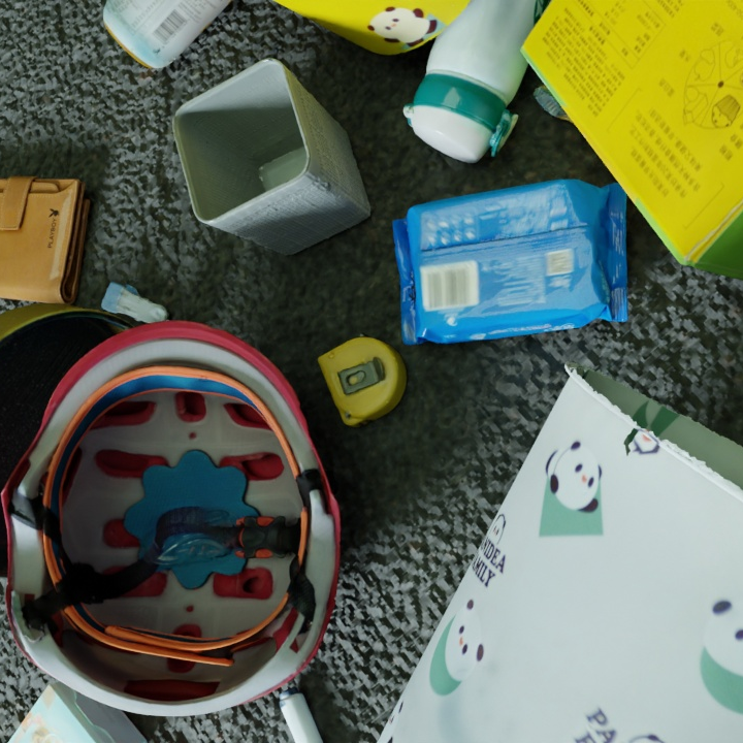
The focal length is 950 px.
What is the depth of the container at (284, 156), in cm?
66.3
